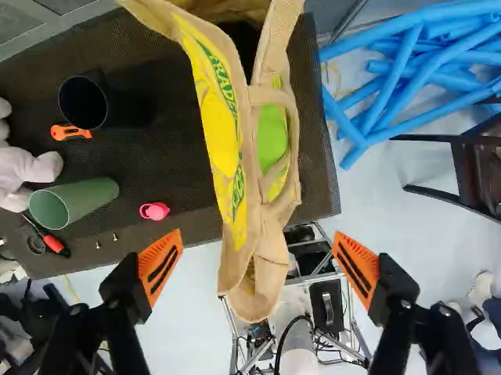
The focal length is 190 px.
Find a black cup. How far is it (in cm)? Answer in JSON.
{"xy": [91, 105], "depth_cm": 36.2}
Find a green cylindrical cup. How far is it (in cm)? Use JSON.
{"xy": [56, 206], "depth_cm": 41.2}
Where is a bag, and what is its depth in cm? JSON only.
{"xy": [251, 121], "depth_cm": 21.5}
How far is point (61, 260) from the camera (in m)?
0.602
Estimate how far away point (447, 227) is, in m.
1.282
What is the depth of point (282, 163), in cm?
38.7
